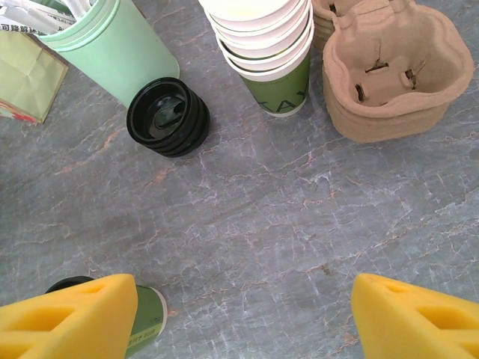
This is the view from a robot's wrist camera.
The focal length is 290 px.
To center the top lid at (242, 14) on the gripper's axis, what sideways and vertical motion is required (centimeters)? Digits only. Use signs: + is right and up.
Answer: [-0.1, 8.6]
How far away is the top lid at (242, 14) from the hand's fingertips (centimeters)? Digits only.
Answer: 18.8
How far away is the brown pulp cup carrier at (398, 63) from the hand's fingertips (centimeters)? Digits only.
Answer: 28.4
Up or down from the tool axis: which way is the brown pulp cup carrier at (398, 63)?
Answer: up
